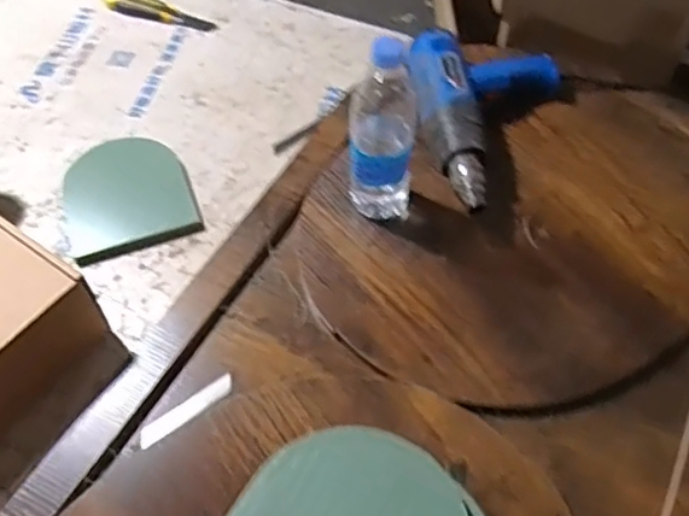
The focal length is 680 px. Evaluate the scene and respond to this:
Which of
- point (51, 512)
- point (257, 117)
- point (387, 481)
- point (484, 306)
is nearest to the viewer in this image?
point (387, 481)

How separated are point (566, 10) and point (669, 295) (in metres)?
0.527

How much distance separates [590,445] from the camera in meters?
0.641

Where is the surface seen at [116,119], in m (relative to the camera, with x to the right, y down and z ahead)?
(-0.314, -0.190, 0.938)

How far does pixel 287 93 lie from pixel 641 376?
1.920 feet

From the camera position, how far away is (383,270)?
0.747 m

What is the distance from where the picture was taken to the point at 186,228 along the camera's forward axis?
0.824 meters

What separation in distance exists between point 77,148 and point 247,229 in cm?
29.2

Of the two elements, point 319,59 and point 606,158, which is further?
point 319,59

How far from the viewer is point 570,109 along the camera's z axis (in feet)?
2.921

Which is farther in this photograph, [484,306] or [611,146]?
[611,146]

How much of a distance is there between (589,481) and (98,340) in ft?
1.661

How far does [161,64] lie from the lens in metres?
1.001

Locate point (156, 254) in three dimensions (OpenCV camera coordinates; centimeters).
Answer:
(-22.2, -0.4, 80.3)

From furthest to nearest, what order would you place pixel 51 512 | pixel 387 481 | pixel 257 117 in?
pixel 257 117, pixel 51 512, pixel 387 481

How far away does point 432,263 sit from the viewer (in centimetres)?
74.9

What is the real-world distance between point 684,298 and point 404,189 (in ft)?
1.050

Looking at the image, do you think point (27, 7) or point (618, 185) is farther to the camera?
point (27, 7)

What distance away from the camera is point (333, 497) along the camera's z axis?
1.355ft

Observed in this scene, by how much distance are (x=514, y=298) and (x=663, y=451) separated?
199 millimetres

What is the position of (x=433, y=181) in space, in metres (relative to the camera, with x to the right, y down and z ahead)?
(0.107, -0.092, 0.817)

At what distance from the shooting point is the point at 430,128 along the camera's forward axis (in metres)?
0.814

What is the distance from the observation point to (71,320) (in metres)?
0.669
